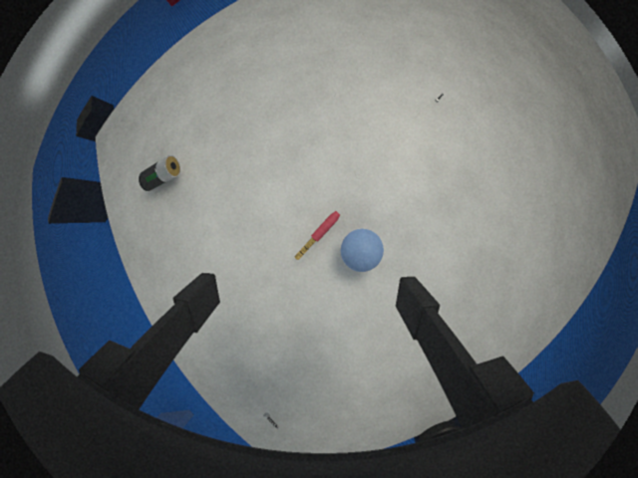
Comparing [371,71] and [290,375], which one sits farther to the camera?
[290,375]

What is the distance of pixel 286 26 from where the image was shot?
0.229m

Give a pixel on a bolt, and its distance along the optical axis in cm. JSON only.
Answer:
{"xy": [270, 420], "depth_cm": 26.2}

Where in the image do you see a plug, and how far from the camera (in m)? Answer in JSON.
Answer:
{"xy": [319, 233], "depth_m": 0.232}

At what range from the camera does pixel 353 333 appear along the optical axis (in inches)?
9.61

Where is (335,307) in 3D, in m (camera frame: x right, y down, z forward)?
(0.019, 0.078, 0.245)

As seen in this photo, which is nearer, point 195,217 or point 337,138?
point 337,138

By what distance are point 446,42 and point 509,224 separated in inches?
11.16

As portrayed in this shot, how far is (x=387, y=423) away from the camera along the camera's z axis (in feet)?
0.808

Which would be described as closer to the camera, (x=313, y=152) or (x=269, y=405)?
(x=313, y=152)

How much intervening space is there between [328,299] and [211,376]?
237 millimetres

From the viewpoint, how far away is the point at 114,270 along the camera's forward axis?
1098 millimetres

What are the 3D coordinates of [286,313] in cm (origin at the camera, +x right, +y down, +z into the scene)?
(-3.9, 8.8, 25.2)

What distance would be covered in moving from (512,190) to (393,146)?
175 mm

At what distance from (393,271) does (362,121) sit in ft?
0.569

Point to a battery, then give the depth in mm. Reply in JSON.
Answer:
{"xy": [159, 173], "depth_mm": 233}

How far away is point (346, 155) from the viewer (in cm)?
23.3

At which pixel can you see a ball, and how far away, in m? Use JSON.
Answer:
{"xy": [362, 250], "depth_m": 0.195}

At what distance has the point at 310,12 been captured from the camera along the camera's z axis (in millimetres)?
222

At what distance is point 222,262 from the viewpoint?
25.9cm

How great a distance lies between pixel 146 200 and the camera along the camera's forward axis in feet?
0.894
